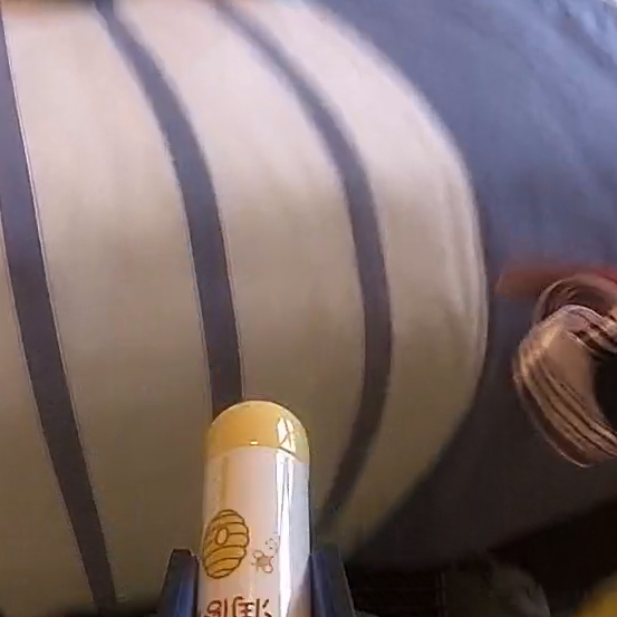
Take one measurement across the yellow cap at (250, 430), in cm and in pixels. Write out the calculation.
Real size ≈ 1.9 cm
Endpoints: (208, 429), (305, 433)
Size in pixels = √((305 − 208)² + (433 − 429)²) = 97 px
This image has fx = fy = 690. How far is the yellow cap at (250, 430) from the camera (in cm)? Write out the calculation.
Distance from the camera = focal length × real size / size in pixels = 690 × 1.9 / 97 = 13.5 cm
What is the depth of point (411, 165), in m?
0.223
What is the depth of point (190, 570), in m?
0.111
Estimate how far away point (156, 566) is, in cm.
28.0
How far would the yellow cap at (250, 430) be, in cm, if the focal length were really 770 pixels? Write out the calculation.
Distance from the camera = focal length × real size / size in pixels = 770 × 1.9 / 97 = 15.1 cm
